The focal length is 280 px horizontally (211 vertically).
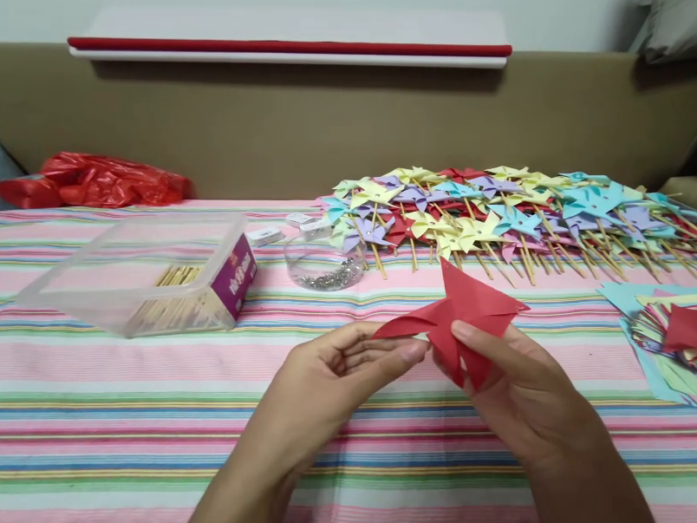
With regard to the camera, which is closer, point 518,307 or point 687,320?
point 518,307

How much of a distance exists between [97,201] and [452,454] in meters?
0.915

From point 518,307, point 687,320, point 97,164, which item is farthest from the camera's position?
point 97,164

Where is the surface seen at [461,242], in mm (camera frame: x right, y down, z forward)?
(190, -43, 445)

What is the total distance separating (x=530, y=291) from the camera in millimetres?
385

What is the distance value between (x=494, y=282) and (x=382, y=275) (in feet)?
0.581

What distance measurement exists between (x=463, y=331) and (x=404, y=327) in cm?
4.4

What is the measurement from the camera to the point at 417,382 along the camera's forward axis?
10.94 inches

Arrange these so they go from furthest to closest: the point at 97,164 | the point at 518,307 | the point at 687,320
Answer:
the point at 97,164, the point at 687,320, the point at 518,307

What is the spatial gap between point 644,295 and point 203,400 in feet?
1.940

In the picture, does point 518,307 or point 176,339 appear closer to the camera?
point 518,307

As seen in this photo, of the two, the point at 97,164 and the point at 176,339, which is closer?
the point at 176,339

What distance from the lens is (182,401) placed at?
287 mm

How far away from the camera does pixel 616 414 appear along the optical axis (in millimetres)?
227

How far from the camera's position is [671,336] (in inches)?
10.30

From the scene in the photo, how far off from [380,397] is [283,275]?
274mm

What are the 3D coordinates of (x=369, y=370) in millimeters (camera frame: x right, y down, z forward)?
(14, 88, 164)

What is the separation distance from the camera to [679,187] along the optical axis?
0.474 meters

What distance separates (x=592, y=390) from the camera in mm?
249

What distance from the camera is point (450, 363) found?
0.173 meters

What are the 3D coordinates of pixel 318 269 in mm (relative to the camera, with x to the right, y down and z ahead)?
(-45, 18, 463)

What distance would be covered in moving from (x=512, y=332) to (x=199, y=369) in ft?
1.061

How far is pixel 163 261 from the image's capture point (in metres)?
0.488
